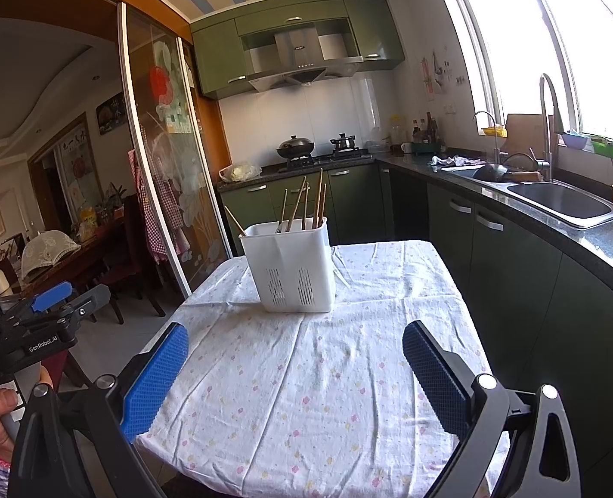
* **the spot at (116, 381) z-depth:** 0.066 metres
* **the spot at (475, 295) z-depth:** 0.806 metres
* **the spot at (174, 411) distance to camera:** 0.289 metres
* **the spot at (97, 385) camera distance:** 0.061 metres
